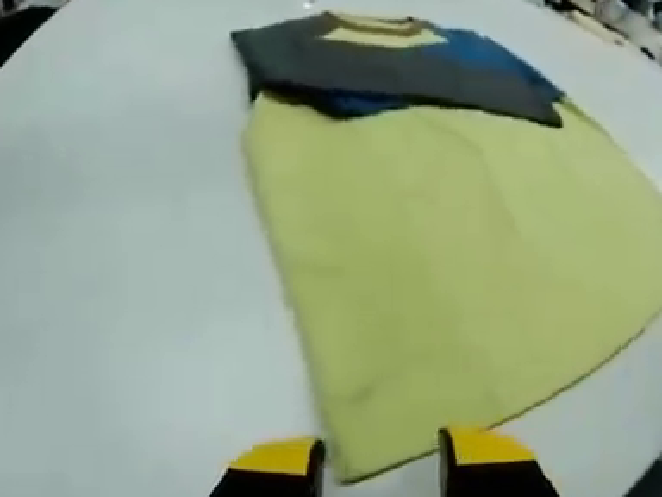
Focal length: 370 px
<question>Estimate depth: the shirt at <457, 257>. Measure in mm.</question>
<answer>178 mm, roughly.</answer>
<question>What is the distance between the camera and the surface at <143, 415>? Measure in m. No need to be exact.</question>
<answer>It's 0.12 m away.</answer>
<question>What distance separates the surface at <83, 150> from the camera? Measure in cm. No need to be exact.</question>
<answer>I'd estimate 21 cm.</answer>
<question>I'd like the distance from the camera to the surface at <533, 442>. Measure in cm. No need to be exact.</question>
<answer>Its depth is about 12 cm.</answer>
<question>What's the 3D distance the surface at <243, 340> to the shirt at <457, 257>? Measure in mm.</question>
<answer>approx 111 mm</answer>
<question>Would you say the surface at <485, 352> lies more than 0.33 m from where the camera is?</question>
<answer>no</answer>
